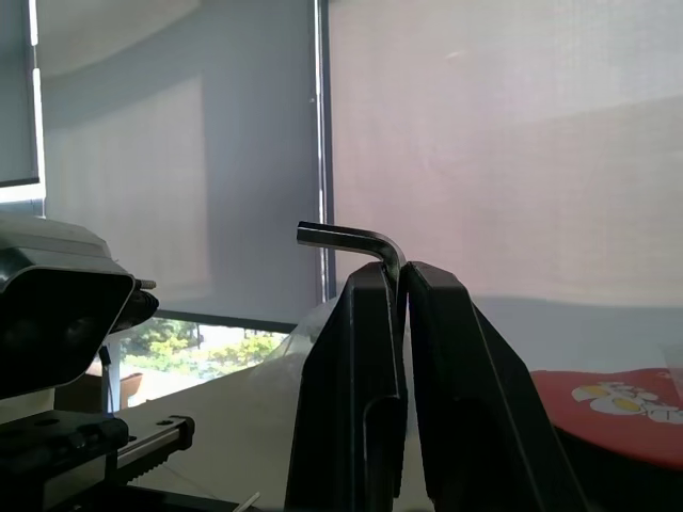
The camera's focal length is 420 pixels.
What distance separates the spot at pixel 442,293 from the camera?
7.5 centimeters
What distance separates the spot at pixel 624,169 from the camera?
63.3 centimeters
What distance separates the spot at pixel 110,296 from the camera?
13.1 centimeters
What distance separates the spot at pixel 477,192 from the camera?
75.5 centimeters
